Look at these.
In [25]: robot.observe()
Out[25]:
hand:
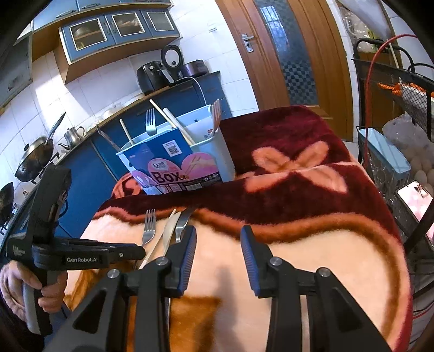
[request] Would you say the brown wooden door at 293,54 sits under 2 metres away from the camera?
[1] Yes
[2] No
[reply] [1]
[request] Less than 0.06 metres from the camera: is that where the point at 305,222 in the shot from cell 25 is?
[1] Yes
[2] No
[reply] [2]
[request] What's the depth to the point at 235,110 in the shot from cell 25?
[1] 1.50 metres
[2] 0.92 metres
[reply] [1]
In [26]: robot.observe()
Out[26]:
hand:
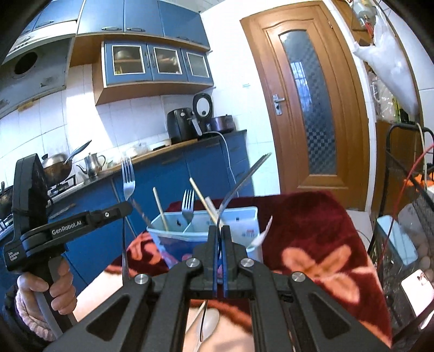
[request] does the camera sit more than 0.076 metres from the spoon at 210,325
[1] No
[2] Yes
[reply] [2]
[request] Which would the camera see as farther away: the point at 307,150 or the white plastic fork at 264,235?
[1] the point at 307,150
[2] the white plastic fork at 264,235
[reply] [1]
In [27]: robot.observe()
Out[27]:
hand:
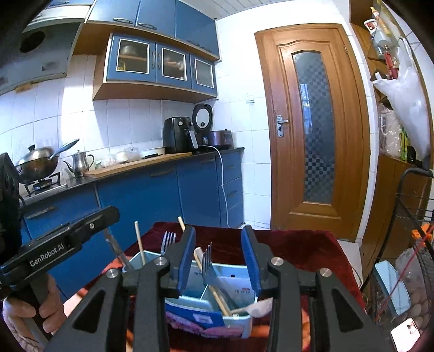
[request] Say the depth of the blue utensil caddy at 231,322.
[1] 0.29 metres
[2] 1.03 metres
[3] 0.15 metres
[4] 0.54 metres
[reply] [3]
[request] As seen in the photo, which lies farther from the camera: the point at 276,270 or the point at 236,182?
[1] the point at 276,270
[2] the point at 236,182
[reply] [2]
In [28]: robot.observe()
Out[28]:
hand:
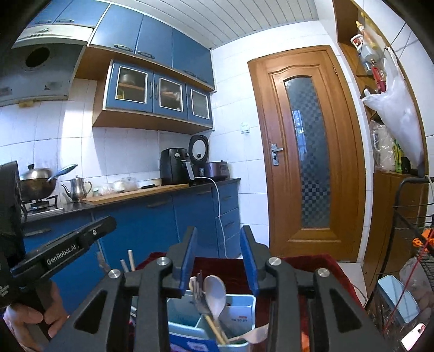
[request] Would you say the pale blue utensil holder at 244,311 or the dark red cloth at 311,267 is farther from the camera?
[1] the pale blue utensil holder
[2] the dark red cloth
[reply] [2]
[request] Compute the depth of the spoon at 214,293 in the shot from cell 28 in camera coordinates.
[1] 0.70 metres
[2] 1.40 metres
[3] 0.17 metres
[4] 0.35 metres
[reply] [3]
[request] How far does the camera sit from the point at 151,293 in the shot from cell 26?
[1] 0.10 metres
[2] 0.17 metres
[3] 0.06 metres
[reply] [3]
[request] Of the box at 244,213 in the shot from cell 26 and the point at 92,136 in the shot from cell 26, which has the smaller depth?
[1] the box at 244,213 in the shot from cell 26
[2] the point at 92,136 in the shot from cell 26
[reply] [1]
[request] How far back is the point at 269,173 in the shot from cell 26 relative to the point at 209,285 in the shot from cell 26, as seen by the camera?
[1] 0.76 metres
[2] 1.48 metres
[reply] [2]
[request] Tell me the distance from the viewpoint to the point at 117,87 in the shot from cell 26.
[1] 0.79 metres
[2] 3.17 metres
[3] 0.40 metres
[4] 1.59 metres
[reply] [1]
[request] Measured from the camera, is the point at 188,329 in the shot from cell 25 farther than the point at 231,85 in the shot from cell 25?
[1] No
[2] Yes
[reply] [1]
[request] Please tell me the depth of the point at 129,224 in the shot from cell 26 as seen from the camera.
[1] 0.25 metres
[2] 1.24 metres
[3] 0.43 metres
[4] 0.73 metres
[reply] [4]
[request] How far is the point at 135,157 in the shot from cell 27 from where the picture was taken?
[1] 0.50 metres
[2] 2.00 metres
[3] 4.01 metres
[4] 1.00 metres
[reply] [4]
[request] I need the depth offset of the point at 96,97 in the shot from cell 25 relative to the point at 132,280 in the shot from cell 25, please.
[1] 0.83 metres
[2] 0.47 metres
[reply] [1]
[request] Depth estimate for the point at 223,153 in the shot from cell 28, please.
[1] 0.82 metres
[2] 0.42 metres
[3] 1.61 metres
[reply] [3]
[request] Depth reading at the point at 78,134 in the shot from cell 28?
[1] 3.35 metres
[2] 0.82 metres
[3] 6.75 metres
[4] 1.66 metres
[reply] [2]
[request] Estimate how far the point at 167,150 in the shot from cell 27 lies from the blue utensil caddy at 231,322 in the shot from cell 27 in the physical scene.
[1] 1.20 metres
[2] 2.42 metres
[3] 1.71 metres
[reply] [1]
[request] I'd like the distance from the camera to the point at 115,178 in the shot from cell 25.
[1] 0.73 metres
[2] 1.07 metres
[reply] [1]
